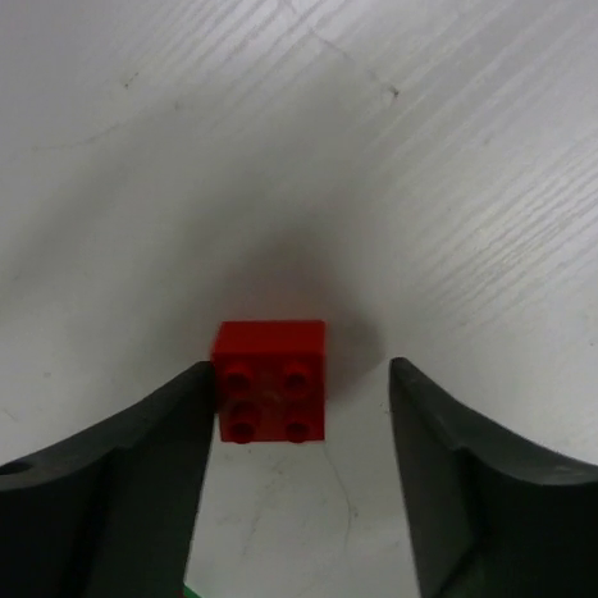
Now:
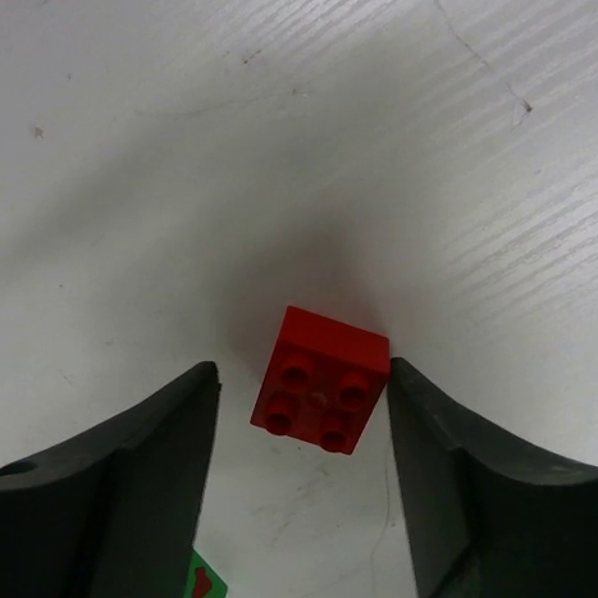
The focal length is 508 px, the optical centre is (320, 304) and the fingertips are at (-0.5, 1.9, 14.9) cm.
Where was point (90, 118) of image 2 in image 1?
out of view
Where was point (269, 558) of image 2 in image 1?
[243, 568]
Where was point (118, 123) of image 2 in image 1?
[18, 159]
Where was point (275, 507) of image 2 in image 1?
[239, 515]
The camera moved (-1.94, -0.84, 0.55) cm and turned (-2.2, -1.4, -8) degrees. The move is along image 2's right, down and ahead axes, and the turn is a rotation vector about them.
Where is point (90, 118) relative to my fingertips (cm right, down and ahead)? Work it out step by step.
Match in image 1: out of view, so can't triangulate
Depth ≈ 13.0 cm
Right of the camera = (x - centre x) * depth / focal length = (90 - 320) * 13.0 / 508 = -5.9 cm
Down from the camera = (y - centre y) * depth / focal length = (118 - 304) * 13.0 / 508 = -4.8 cm
Offset = (right, down, depth) - fingertips = (-5.9, -4.8, 13.0) - (-0.5, 1.9, 14.9) = (-5.4, -6.7, -1.9) cm
Between the fingers? no
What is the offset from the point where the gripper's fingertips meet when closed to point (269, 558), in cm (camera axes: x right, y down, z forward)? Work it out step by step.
Match in image 1: (243, 568)
Lens distortion: small
Corrected for the turn = (243, 568) rotated by (2.2, 1.4, 8) degrees = (223, 531)
Parallax in x = 223 - 269 = -46 px
Pixels from centre = 223 - 320 = -97 px
Depth = (focal length * move right - pixels from centre * move ahead) / parallax = (508 * (-1.94) - (-97) * 0.55) / (-46) = (-985.52 - (-53.35)) / (-46) = -932.17 / (-46) = 20.3 cm
Right of the camera ≈ -2.0 cm
Down from the camera ≈ 10.3 cm
Offset = (right, down, depth) - fingertips = (-2.0, 10.3, 20.3) - (-0.5, 1.9, 14.9) = (-1.5, 8.4, 5.4) cm
Between the fingers? no
